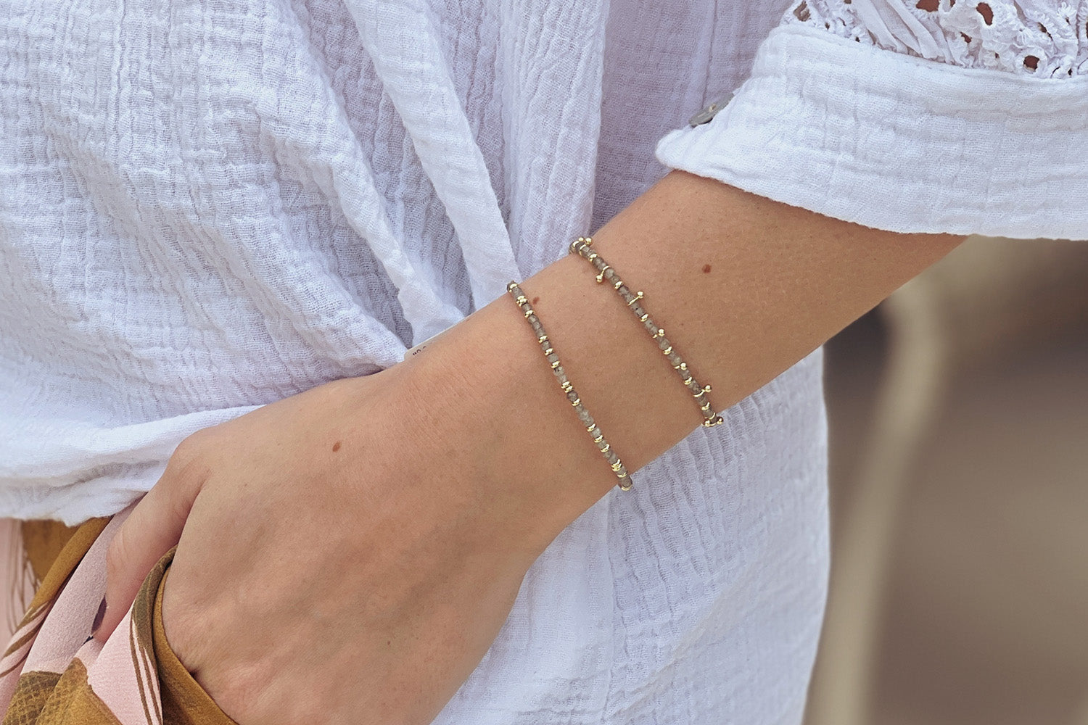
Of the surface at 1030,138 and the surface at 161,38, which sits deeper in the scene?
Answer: the surface at 161,38
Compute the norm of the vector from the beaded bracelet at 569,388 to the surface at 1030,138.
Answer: 11.6 centimeters
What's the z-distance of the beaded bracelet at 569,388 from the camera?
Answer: 26.6 centimeters
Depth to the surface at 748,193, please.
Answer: 25.8 centimeters
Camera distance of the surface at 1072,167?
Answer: 24.9 centimeters
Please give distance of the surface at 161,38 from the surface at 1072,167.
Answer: 21.9 centimeters
